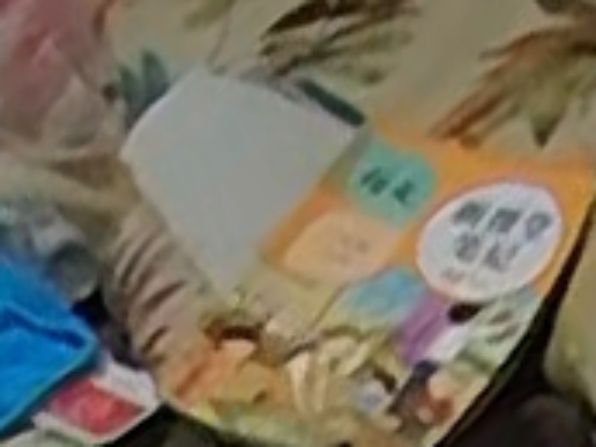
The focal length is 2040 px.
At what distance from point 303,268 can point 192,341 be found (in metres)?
0.085

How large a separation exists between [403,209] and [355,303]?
0.090 m

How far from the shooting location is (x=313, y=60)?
1571 millimetres

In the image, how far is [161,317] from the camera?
1.362 metres

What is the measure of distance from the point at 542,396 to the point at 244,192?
0.305 m

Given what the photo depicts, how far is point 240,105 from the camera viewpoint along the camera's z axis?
1.557 metres

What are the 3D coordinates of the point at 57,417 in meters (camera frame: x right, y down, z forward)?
(-0.159, 0.129, 1.341)

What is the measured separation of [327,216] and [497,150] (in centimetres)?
12.5

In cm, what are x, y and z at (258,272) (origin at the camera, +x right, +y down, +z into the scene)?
(-2.6, 3.1, 132.1)

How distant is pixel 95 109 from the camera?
1.659 m

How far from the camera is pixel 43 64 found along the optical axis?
1658mm

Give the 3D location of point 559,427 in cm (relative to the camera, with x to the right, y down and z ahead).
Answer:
(14.7, 11.6, 118.0)

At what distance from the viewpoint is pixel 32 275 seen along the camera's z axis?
1.472 metres

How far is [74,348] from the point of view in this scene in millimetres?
1427

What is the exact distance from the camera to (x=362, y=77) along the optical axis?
1523 millimetres

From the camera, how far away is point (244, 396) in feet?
4.175
